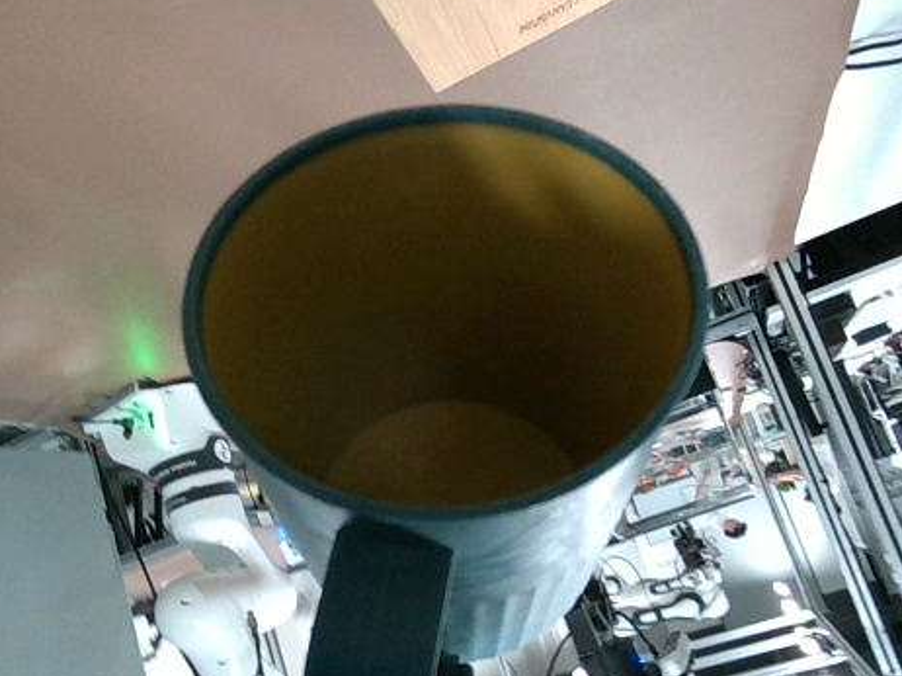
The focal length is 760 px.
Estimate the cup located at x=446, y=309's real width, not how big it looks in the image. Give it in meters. Roughly 0.078 m
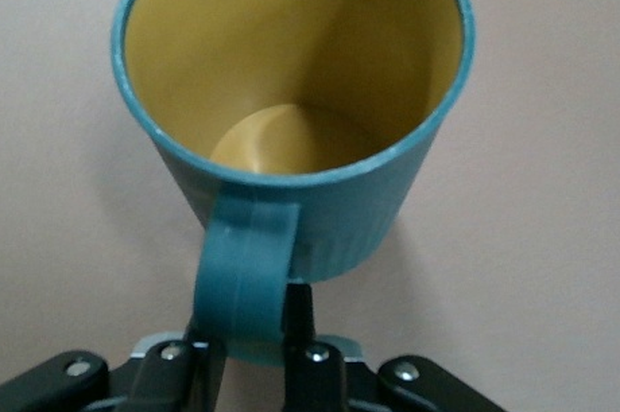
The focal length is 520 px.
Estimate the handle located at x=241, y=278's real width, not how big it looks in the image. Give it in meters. Roughly 0.018 m
